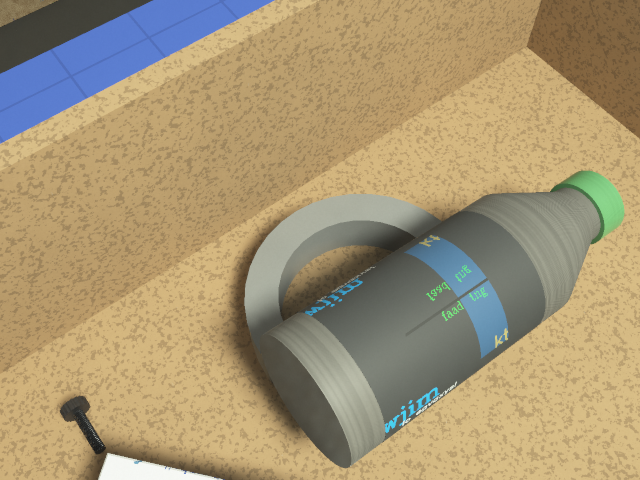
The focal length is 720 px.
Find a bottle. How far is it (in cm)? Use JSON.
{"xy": [434, 312], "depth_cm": 25.2}
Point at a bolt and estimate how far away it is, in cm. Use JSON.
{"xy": [78, 415], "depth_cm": 31.1}
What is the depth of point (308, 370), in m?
0.235
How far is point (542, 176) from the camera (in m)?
0.380
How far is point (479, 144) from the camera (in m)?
0.391
